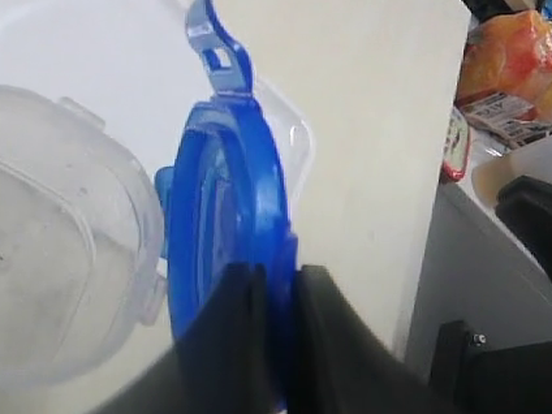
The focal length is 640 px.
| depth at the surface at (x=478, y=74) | 870 millimetres |
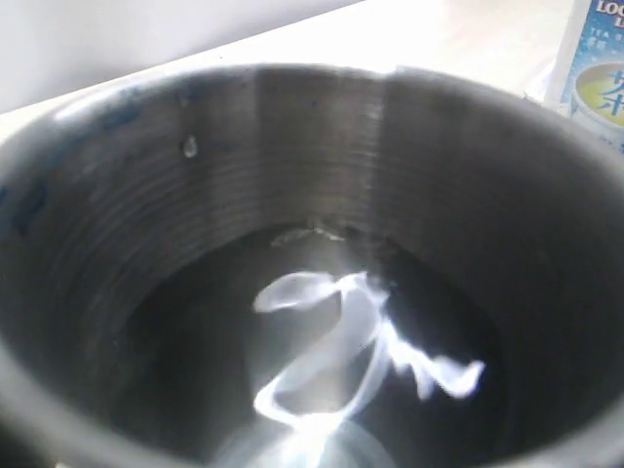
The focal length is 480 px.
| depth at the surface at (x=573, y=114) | 243 millimetres |
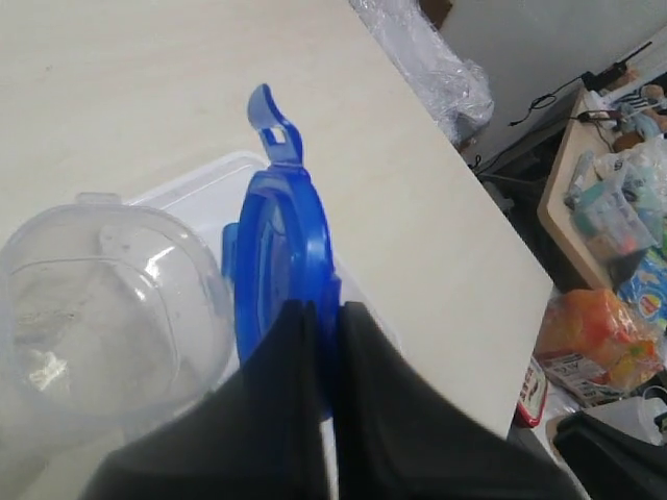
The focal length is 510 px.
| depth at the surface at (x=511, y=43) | 2012 millimetres |
